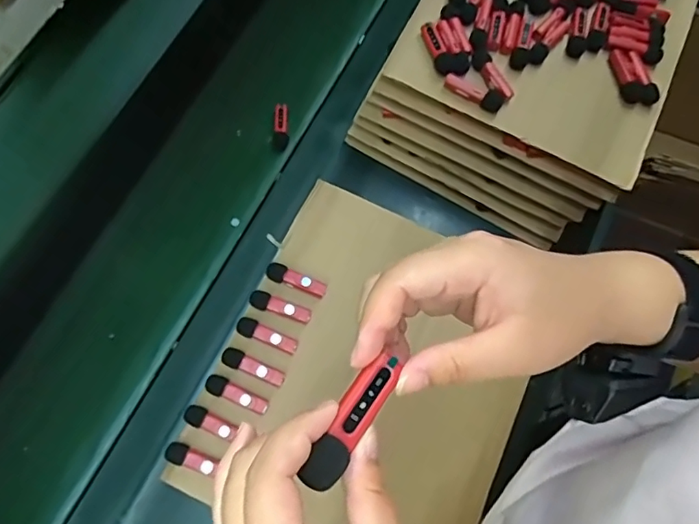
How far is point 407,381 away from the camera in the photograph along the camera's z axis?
237 millimetres

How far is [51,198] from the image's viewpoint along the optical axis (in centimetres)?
80.2

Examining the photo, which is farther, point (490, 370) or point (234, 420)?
point (234, 420)

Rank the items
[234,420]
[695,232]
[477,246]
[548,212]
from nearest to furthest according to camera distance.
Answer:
1. [477,246]
2. [234,420]
3. [548,212]
4. [695,232]

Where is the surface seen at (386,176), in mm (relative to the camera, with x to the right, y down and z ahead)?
(49, -112, 705)

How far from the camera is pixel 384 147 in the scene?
67.8 centimetres

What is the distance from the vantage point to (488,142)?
0.603 meters

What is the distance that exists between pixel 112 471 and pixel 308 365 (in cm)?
25.8

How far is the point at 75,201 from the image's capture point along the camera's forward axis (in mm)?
826

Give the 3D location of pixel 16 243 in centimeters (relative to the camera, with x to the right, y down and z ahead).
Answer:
(-48.0, -2.6, 77.6)

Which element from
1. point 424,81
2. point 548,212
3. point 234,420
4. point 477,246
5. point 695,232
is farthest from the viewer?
point 695,232

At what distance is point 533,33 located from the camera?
60.4 cm

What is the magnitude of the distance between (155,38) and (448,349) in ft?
2.952

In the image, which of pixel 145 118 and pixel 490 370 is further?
pixel 145 118

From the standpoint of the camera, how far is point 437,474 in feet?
1.810

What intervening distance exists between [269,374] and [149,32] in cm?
68.9

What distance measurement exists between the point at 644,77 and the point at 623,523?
0.513 m

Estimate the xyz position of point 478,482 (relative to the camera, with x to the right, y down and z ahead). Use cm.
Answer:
(13.1, 22.3, 54.4)

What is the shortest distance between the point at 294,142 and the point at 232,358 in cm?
30.7

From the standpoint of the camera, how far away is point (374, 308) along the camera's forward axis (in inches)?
9.31

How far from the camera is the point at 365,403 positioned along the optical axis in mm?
233

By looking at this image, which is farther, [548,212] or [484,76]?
[548,212]

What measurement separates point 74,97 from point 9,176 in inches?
6.57
